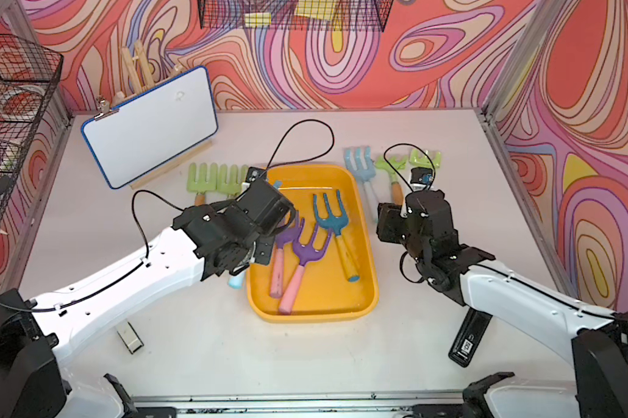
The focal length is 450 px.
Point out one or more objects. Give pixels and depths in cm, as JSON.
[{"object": "small grey clip device", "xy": [137, 344], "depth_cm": 82.2}, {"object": "blue framed whiteboard", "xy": [163, 114], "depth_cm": 92.8}, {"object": "yellow sponge in basket", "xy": [322, 7], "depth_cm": 91.4}, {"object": "wooden utensils behind whiteboard", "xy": [134, 72], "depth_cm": 90.7}]
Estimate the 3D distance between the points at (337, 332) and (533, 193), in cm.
63.1
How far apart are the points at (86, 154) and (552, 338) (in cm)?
82.7
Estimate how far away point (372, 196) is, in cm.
103.8
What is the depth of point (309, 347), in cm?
83.8
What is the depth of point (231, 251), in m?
0.539
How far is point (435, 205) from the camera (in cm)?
67.3
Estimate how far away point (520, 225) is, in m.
1.016
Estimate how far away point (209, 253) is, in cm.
52.4
